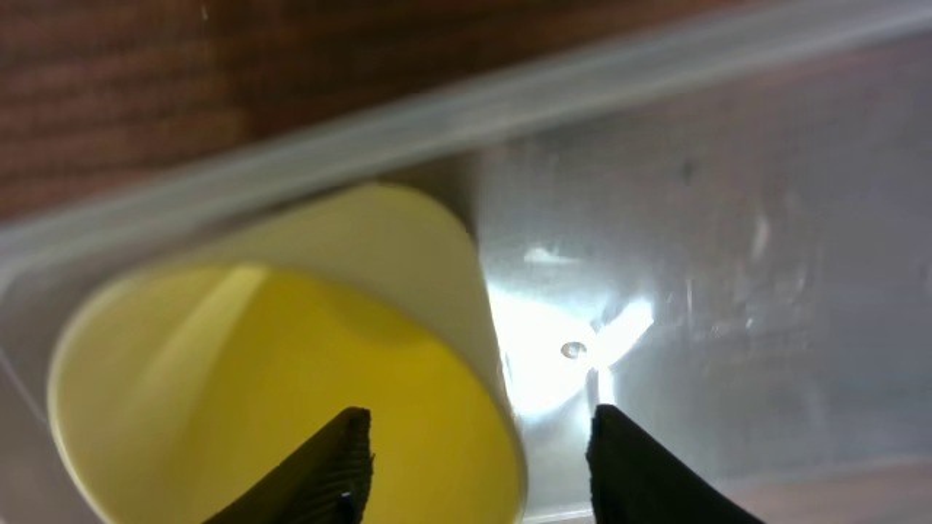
gripper pushed 0.04 meters where it points... still short of the container at (x=677, y=172)?
Yep

What two moves in the plane perpendicular to the gripper's axis would put the TCP in line with the container at (x=677, y=172)? Give it in m. Answer in a sentence.
For a straight-on approach to the container at (x=677, y=172), shift the end effector 0.063 meters right and 0.034 meters up.

